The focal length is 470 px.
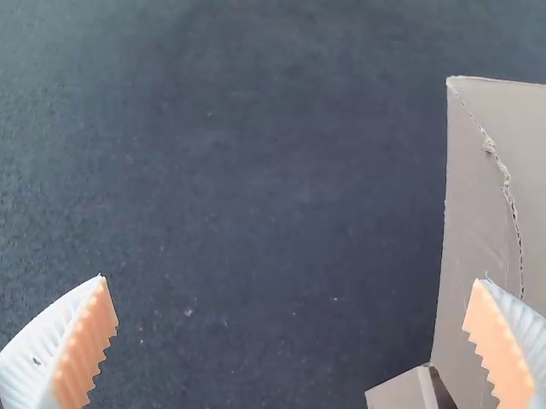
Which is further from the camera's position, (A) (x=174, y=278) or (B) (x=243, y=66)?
(B) (x=243, y=66)

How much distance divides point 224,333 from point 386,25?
1.202 feet

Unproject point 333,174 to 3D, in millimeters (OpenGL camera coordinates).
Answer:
(30, 29, -352)

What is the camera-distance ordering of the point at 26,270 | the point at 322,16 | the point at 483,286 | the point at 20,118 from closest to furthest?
the point at 483,286 → the point at 26,270 → the point at 20,118 → the point at 322,16

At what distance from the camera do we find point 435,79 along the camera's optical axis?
433 millimetres

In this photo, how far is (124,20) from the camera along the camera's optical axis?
41.5 cm

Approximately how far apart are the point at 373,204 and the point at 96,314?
0.258m

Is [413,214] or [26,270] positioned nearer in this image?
[26,270]

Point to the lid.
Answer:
(482, 221)

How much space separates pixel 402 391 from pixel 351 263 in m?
0.121

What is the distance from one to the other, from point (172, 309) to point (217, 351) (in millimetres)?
39

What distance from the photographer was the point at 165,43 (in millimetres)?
402

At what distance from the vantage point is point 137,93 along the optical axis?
1.202 ft

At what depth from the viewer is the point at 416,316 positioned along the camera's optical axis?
30.4cm

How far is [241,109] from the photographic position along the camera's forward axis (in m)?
0.372

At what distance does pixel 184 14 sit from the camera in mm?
430

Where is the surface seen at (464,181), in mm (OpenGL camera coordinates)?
(67, 12, -176)

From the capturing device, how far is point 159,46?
400 mm
